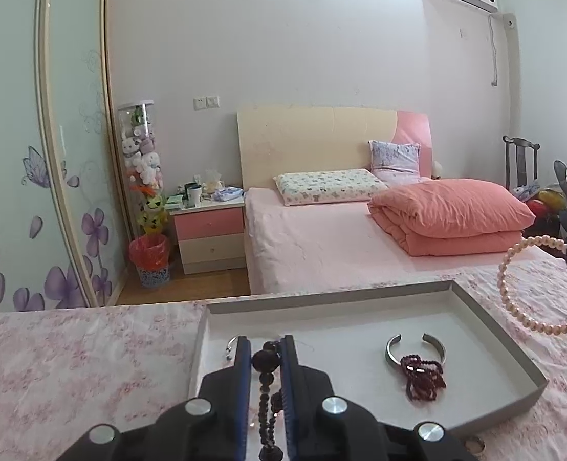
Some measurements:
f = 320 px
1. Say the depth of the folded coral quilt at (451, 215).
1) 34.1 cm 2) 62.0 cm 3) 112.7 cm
3)
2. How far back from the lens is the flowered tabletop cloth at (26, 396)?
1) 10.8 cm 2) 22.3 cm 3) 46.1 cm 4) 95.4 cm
2)
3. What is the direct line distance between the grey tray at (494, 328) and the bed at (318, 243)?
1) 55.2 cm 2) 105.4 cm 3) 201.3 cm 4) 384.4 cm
2)
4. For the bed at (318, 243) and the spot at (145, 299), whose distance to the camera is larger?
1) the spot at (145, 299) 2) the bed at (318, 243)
1)
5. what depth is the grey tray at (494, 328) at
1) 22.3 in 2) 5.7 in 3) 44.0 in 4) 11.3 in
4)
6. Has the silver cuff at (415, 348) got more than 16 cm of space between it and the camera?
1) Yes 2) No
1)
